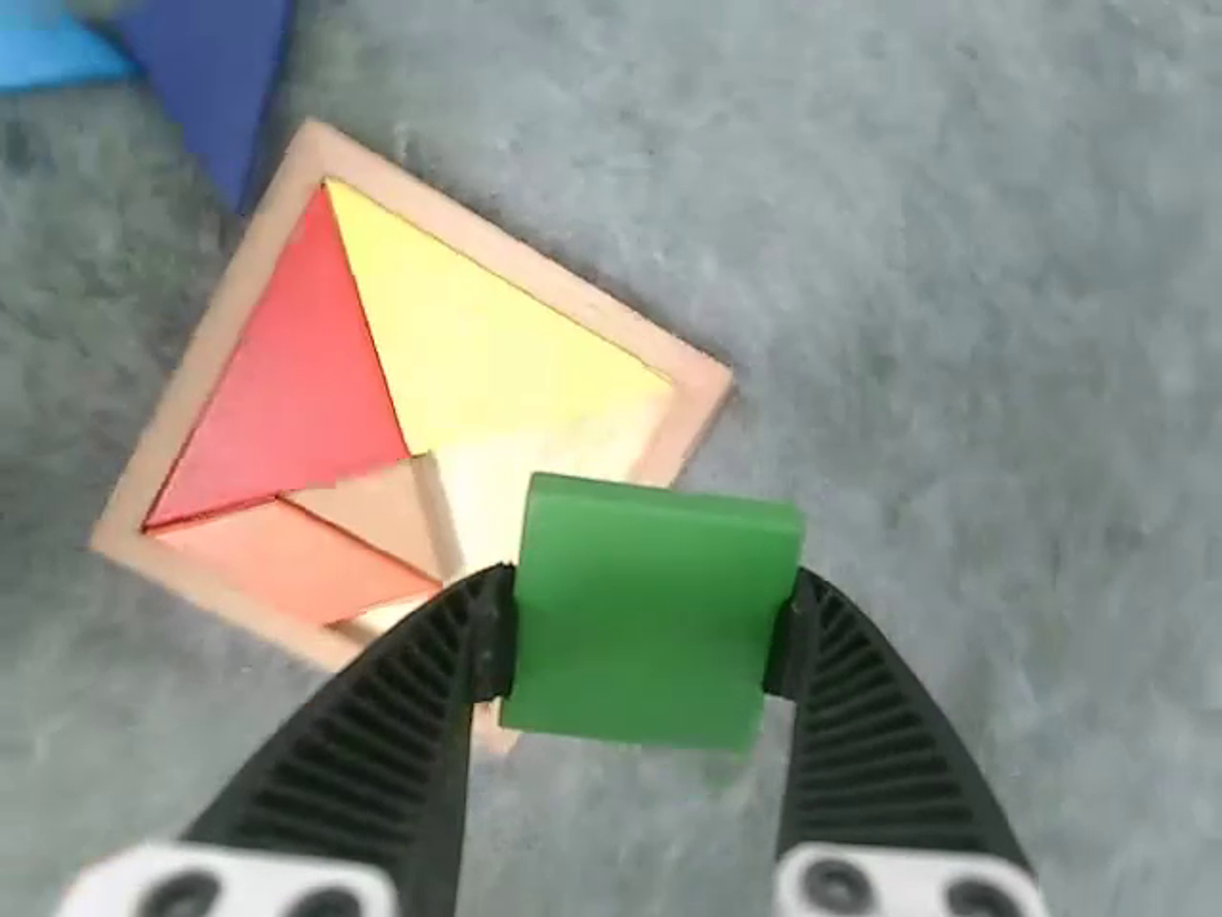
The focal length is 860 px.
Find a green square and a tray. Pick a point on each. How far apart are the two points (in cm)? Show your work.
Green square: at (648, 616), depth ≈ 12.9 cm
Tray: at (705, 392), depth ≈ 22.9 cm
Offset in the image plane ≈ 4.5 cm
Depth offset = 22.9 − 12.9 = 10.0 cm
Distance = √(offset in the image plane² + depth offset²) = √(4.5² + 10.0²) = 11.0 cm
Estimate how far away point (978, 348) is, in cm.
23.9
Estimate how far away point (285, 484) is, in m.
0.23
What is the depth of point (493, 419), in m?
0.23
